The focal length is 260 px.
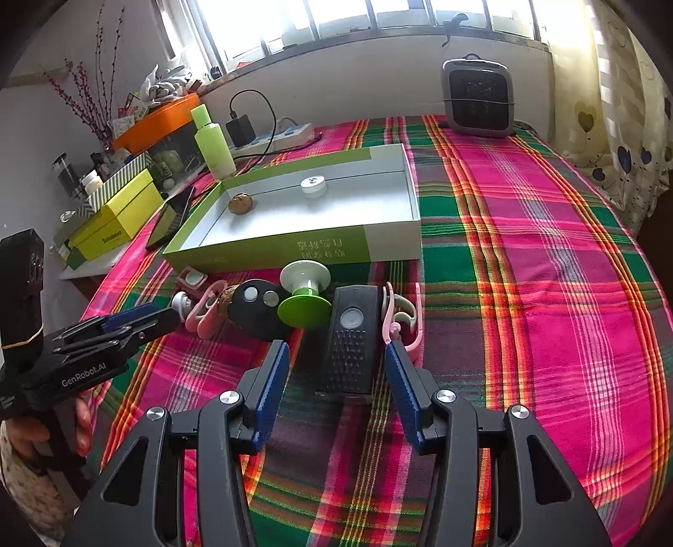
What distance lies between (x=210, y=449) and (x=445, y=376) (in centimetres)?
11.6

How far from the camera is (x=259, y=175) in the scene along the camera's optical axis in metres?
0.30

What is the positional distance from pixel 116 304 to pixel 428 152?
0.47 m

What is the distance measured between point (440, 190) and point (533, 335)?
0.562ft

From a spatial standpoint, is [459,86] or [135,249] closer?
[459,86]

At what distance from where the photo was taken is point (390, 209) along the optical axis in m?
0.23

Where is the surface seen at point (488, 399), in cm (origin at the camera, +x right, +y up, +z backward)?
(8.0, -6.0, -10.7)

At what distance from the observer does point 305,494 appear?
9.7 cm

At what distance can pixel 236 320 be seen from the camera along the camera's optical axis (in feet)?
0.50

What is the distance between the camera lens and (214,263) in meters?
0.22

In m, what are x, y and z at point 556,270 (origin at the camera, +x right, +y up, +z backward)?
(0.165, 0.009, -0.140)

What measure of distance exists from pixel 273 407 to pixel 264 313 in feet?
0.27

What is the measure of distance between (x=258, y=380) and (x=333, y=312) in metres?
0.07

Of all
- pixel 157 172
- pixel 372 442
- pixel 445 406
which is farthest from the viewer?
pixel 157 172

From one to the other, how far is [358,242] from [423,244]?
0.05 metres

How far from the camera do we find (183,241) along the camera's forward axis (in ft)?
0.81

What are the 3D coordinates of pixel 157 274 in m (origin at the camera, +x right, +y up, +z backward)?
(-0.223, 0.009, -0.271)

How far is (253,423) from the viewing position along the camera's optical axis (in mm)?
70

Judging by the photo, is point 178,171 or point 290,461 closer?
point 290,461

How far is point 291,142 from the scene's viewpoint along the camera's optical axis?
438mm

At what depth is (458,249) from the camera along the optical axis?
178 mm

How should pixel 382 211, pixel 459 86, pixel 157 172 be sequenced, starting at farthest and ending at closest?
pixel 157 172, pixel 459 86, pixel 382 211

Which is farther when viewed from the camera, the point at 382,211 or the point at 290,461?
the point at 382,211
